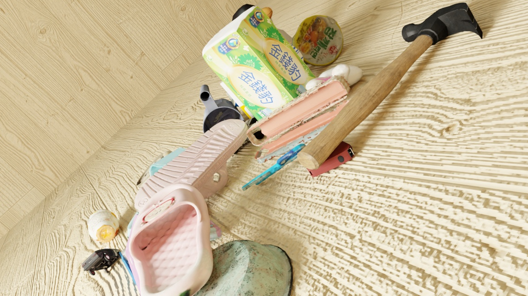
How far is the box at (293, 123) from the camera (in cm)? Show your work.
Edges: (254, 145), (349, 86)
Real size across the view ~ 16.9 cm
Size in pixels = sqrt((349 - 254)**2 + (145 - 86)**2) = 112 px
Focal length ~ 420 px
Distance = focal length * real size / size in pixels = 420 * 16.9 / 112 = 63.4 cm
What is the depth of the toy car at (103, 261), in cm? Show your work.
Edges: (91, 274), (116, 249)
Real size across the view ~ 6.2 cm
Size in pixels = sqrt((116 - 91)**2 + (274 - 249)**2) = 35 px
Distance = focal length * real size / size in pixels = 420 * 6.2 / 35 = 74.4 cm
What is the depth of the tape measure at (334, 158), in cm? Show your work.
Edges: (312, 177), (350, 145)
Real size across the view ~ 6.1 cm
Size in pixels = sqrt((350 - 312)**2 + (177 - 145)**2) = 50 px
Distance = focal length * real size / size in pixels = 420 * 6.1 / 50 = 51.2 cm
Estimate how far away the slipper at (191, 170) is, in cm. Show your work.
Edges: (137, 210), (246, 122)
Real size across the view ~ 23.1 cm
Size in pixels = sqrt((246 - 137)**2 + (210 - 122)**2) = 140 px
Distance = focal length * real size / size in pixels = 420 * 23.1 / 140 = 69.3 cm
